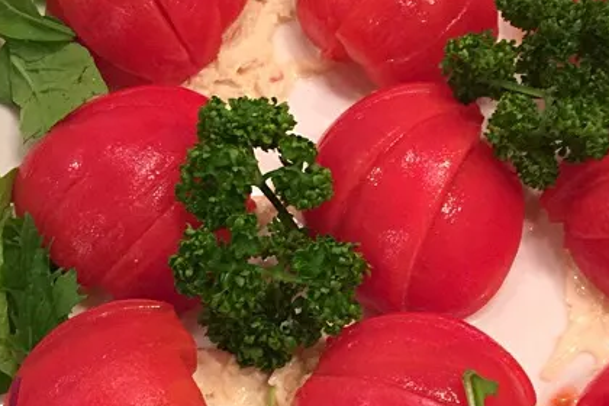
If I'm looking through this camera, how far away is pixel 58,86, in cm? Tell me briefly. Estimated at 51.2cm.
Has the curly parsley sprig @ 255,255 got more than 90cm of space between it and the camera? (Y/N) N
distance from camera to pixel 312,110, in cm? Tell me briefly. Roughly 54.4cm.
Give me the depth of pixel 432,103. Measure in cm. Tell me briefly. Pixel 432,103 sits about 49.9cm away.
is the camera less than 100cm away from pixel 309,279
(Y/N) Y
